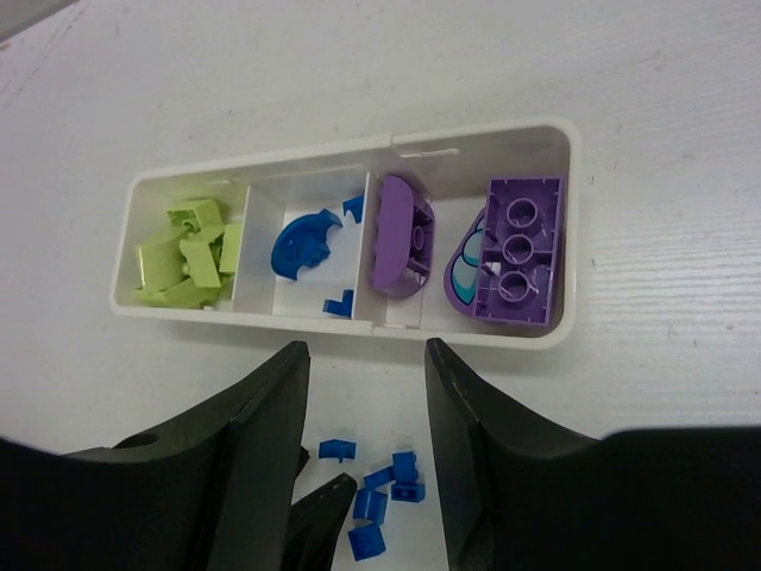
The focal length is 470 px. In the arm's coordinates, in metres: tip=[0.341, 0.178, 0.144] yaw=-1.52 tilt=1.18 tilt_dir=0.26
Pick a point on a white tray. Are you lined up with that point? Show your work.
White tray: at (268, 189)
Going straight down, the gripper lands at: (477, 374)
Error right in the image ~ -0.118 m
Error up in the image ~ 0.119 m
Image right, in the arm's axes = (cos(yaw), sin(yaw)) = (cos(-1.52), sin(-1.52)) = (0.051, -0.999)
Image up, in the arm's axes = (-sin(yaw), cos(yaw)) = (0.999, 0.051)
Move = error right * image right + error up * image up = -0.118 * (0.051, -0.999) + 0.119 * (0.999, 0.051) = (0.113, 0.124) m
Goal = tip + move = (0.341, 0.178) + (0.113, 0.124) = (0.454, 0.302) m
Distance to move = sqrt(0.113**2 + 0.124**2) = 0.168 m
Lined up (within 0.02 m)? 0.168 >= 0.02, so no
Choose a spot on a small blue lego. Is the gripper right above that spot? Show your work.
Small blue lego: at (365, 540)
Going straight down, the gripper lands at: (477, 374)
Error right in the image ~ -0.068 m
Error up in the image ~ -0.088 m
Image right, in the arm's axes = (cos(yaw), sin(yaw)) = (cos(-1.52), sin(-1.52)) = (0.051, -0.999)
Image up, in the arm's axes = (-sin(yaw), cos(yaw)) = (0.999, 0.051)
Move = error right * image right + error up * image up = -0.068 * (0.051, -0.999) + (-0.088) * (0.999, 0.051) = (-0.091, 0.063) m
Goal = tip + move = (0.341, 0.178) + (-0.091, 0.063) = (0.250, 0.241) m
Distance to move = sqrt((-0.091)**2 + 0.063**2) = 0.111 m
Lined up (within 0.02 m)? 0.111 >= 0.02, so no
